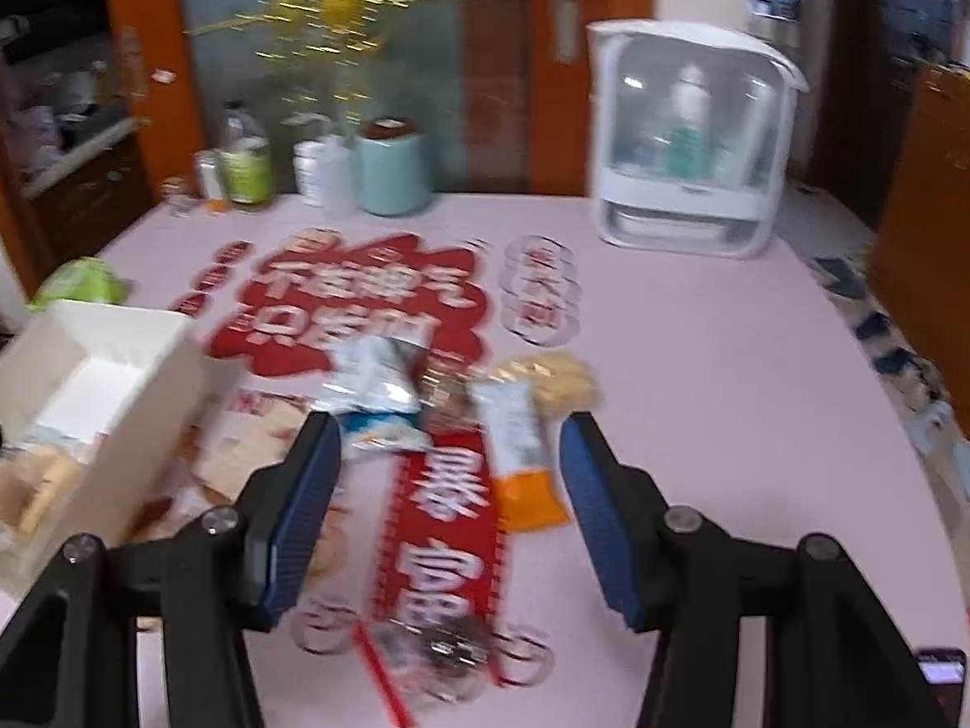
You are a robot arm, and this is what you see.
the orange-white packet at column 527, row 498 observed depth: 34cm.
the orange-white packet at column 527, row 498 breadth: 4cm.
